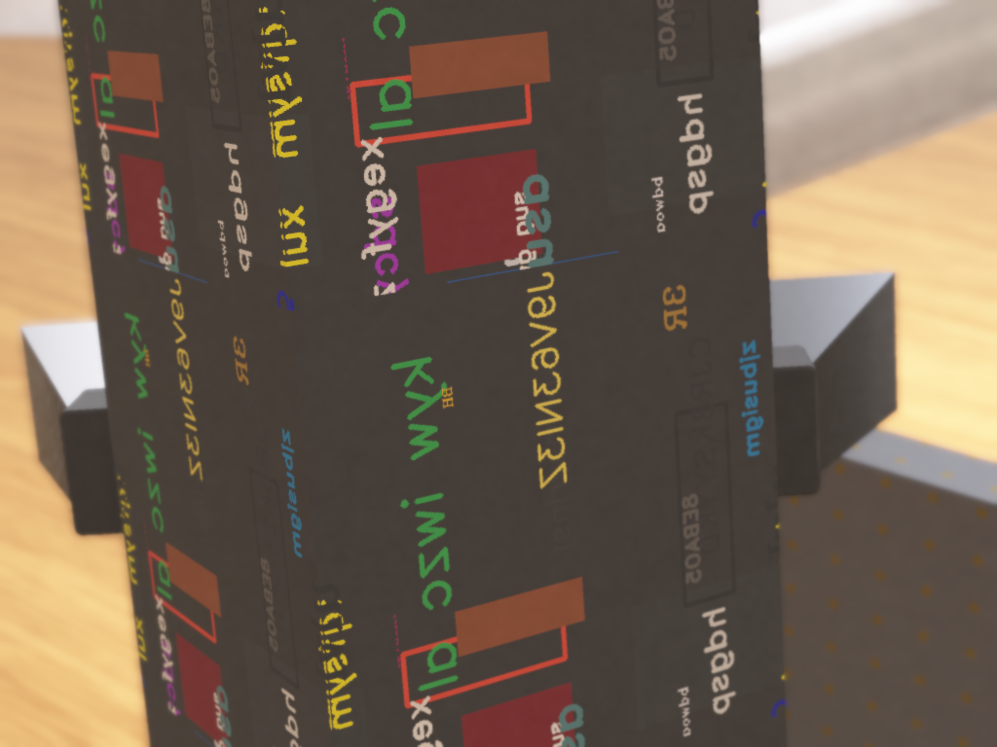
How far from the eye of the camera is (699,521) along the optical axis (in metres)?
0.246

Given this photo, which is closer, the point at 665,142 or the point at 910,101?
the point at 665,142

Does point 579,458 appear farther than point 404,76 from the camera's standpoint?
Yes

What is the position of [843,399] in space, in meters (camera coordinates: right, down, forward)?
(0.055, 0.004, 0.300)

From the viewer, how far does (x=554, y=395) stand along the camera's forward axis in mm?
231

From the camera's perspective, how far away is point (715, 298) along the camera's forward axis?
241 mm

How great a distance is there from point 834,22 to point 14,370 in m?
2.283

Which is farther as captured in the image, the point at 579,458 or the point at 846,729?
the point at 846,729

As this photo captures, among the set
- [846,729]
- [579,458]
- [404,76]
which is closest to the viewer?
[404,76]

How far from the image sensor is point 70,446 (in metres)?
0.284

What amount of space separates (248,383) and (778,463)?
0.298ft

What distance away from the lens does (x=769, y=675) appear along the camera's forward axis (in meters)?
0.257

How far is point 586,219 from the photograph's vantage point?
0.229 meters

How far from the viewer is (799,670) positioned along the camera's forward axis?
0.495m

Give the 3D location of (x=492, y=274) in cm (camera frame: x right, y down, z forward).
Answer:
(-0.1, -1.2, 22.4)

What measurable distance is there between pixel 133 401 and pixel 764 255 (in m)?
0.090

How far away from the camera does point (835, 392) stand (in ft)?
0.971

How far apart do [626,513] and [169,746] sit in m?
0.084

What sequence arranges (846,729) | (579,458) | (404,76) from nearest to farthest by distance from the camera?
(404,76), (579,458), (846,729)

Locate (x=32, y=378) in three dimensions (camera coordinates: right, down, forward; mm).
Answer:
(-81, 1, 329)

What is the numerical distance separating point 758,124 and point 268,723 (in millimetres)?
99

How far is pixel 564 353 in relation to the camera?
0.231 meters
